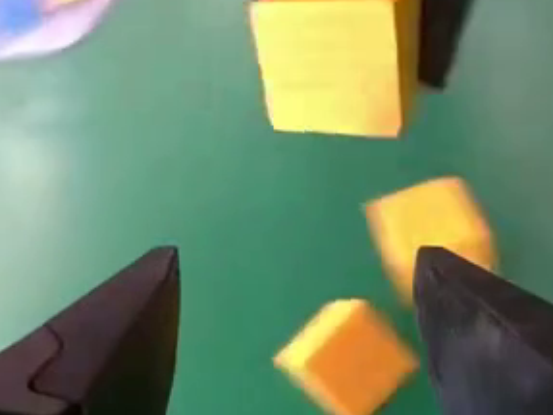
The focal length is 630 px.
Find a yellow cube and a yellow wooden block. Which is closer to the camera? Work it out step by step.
Yellow cube: at (334, 16), depth ~ 13.4 cm
Yellow wooden block: at (347, 359), depth ~ 20.1 cm
Depths: 13.4 < 20.1
Answer: yellow cube
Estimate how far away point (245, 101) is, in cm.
34.4
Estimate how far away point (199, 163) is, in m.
0.32
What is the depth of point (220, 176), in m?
0.31
